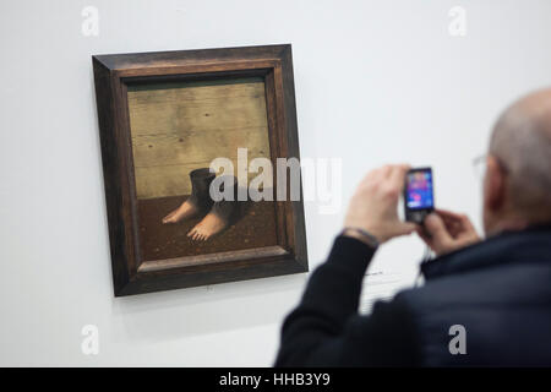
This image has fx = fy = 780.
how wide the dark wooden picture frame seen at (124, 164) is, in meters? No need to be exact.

0.69 m

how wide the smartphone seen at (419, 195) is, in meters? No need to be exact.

0.06 m

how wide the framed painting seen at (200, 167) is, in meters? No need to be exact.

0.70 m

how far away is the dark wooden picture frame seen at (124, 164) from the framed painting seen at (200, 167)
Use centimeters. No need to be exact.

23 cm

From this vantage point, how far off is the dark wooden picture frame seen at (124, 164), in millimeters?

2292 mm

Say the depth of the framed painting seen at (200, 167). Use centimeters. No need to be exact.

234 cm

